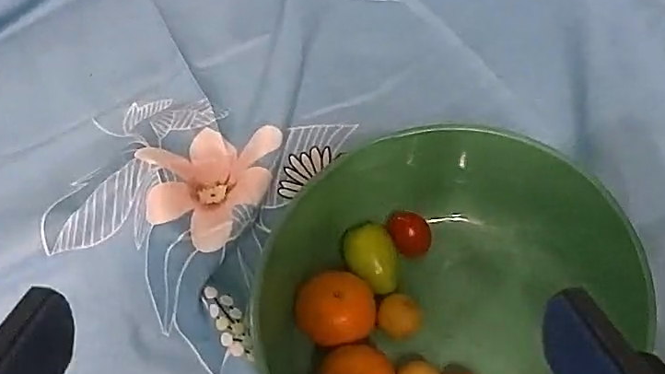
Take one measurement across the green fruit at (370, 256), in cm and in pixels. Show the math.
True size ≈ 4.4 cm
Opposite edges: (359, 226), (385, 294)
Size in pixels = √((385 − 359)² + (294 − 226)²) = 73 px
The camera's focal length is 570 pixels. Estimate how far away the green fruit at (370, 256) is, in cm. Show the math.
Depth = focal length × true size / size in pixels = 570 × 4.4 / 73 = 34.4 cm
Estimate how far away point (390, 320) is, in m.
0.31
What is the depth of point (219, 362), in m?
0.30
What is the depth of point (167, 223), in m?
0.34
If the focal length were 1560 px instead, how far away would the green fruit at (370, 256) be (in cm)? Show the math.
Depth = focal length × true size / size in pixels = 1560 × 4.4 / 73 = 94.0 cm
